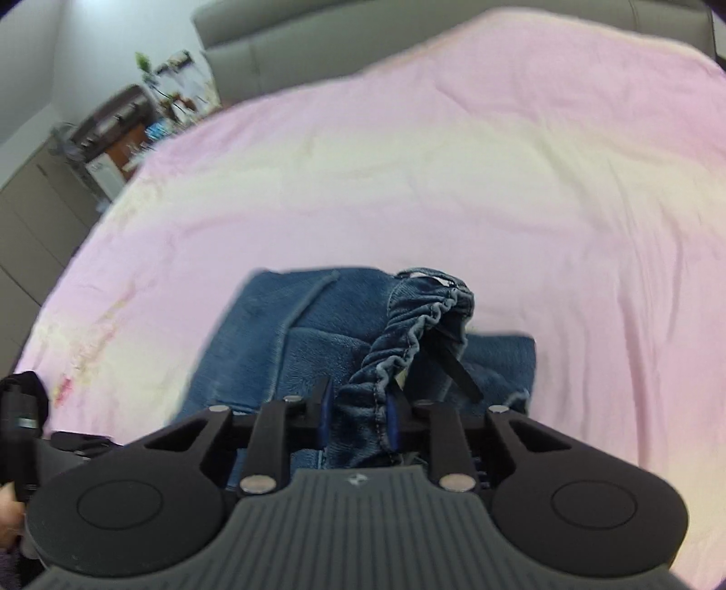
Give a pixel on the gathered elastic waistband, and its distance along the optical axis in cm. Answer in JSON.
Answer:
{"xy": [408, 336], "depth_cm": 14.1}

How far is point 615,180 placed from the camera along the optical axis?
0.362 m

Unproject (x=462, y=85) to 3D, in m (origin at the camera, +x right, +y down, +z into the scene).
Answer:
(0.207, -0.465, 0.577)

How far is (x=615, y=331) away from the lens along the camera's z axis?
268 mm

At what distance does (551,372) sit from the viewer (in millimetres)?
272

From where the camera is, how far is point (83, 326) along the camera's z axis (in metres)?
0.520

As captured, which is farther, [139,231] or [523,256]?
[139,231]

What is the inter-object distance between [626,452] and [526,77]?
0.671m

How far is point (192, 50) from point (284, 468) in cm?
176.9

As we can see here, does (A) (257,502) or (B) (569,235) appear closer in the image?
(A) (257,502)

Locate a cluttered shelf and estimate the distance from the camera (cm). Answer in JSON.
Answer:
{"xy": [127, 132], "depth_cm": 140.1}

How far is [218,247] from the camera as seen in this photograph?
0.516 meters

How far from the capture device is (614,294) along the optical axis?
0.286 meters

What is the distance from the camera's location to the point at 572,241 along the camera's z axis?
1.102 ft

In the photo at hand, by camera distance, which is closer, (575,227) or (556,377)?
(556,377)

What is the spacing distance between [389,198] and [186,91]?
153.9 cm

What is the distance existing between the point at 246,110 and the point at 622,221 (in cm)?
96.6

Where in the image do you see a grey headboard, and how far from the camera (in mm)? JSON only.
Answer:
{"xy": [408, 41], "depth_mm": 761}

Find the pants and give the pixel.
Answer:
[317, 344]

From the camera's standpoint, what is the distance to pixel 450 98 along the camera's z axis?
22.72 inches

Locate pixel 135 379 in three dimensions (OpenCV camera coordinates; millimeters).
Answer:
(-326, 103, 402)
